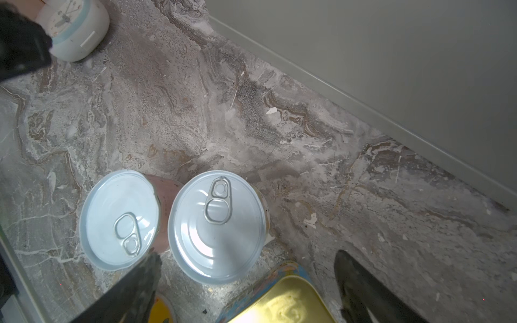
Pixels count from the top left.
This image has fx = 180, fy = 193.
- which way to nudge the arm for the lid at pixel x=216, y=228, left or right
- I'm going with left.
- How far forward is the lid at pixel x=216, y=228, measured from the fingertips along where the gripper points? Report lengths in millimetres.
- Around 36 mm to go.
